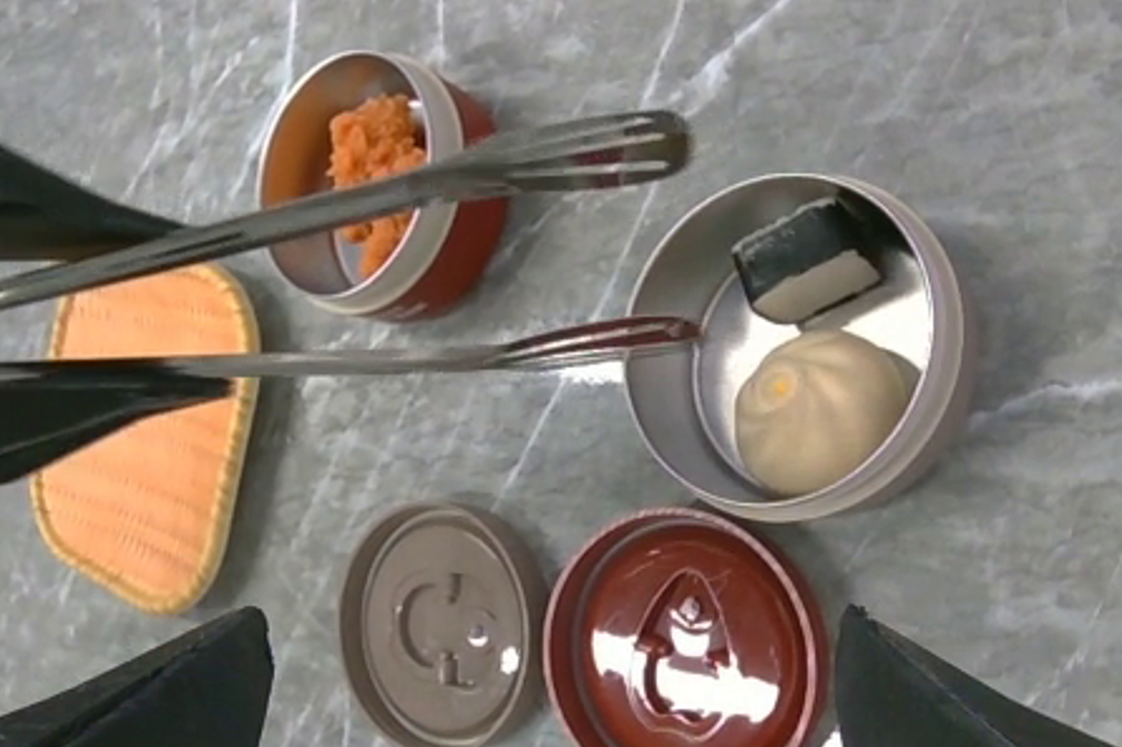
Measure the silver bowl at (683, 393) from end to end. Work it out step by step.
Physical size ≈ 11.3 cm
Edges: (801, 174), (801, 519)
Size in pixels = 519 - 174 = 345 px
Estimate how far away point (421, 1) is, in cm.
48.5
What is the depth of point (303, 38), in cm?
53.2
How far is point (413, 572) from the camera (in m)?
0.468
